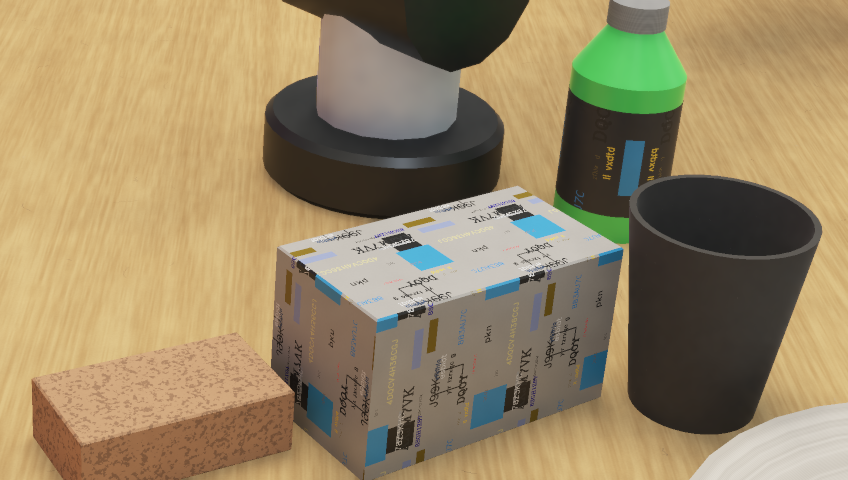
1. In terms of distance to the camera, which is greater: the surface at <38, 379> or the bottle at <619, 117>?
bottle at <619, 117>
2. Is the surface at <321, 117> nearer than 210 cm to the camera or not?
yes
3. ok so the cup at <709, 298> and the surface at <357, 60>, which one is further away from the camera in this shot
surface at <357, 60>
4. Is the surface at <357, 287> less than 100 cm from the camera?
yes
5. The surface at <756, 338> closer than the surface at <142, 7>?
yes
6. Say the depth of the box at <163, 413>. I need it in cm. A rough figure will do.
63
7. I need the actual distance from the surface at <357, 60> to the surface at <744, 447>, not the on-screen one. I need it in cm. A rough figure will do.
31
